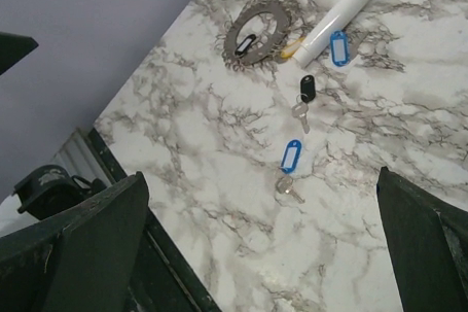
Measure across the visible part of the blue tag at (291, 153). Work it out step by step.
True span ≈ 4.7 cm
Edges: (286, 172), (296, 140)
Span in the image = sqrt((296 - 286)^2 + (172 - 140)^2) = 34 px
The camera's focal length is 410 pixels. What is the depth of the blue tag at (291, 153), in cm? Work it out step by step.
Depth = focal length * true span / span in the image = 410 * 4.7 / 34 = 56.7 cm
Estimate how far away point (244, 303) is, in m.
0.48
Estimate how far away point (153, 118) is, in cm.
75.5
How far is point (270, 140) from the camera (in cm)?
57.9
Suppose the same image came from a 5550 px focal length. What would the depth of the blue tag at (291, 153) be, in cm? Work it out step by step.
Depth = focal length * true span / span in the image = 5550 * 4.7 / 34 = 767.2 cm
